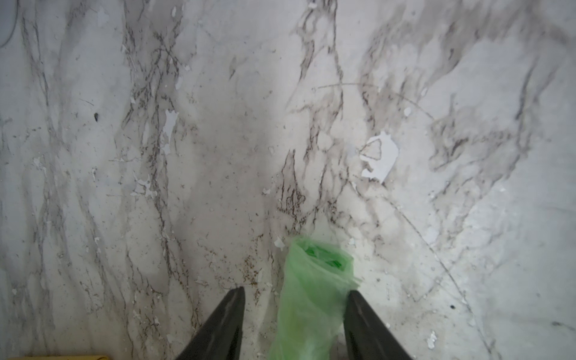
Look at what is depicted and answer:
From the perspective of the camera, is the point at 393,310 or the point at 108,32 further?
the point at 108,32

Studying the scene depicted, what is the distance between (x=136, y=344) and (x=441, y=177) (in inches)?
11.47

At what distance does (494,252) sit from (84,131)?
31.8 cm

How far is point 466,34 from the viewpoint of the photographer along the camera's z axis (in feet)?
0.325

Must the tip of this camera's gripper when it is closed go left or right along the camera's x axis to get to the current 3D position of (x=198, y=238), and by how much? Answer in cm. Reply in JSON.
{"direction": "left", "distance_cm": 7.4}

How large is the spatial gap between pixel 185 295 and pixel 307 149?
0.154 m

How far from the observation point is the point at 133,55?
16.1cm

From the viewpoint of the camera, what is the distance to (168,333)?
182mm

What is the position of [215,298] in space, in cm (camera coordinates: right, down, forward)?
(-6.0, 8.6, 16.2)

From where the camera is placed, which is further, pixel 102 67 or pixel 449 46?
pixel 102 67

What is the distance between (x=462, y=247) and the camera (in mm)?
108

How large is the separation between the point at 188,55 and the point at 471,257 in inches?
8.43

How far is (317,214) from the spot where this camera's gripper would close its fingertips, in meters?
0.050

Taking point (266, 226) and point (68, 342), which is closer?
point (266, 226)

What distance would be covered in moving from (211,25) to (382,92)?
0.122 meters

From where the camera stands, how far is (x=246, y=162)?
0.142 metres

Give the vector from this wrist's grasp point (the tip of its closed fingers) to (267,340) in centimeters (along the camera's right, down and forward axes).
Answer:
(-1.8, 6.0, 5.6)

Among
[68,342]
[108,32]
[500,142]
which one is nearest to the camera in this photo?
[500,142]

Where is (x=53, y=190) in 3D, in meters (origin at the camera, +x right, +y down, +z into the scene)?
(-0.248, 0.007, 0.210)

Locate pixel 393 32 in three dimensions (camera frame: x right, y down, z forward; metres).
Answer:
(0.055, -0.076, 0.108)

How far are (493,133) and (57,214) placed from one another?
369 millimetres

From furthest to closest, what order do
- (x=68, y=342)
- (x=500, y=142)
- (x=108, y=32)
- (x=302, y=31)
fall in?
(x=68, y=342), (x=108, y=32), (x=302, y=31), (x=500, y=142)

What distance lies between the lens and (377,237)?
0.121m

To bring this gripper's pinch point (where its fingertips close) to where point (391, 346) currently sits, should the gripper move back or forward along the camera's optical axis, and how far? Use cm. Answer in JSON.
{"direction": "back", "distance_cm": 3.6}

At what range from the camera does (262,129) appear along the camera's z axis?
136mm

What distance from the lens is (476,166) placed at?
103 millimetres

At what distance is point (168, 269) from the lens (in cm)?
17.4
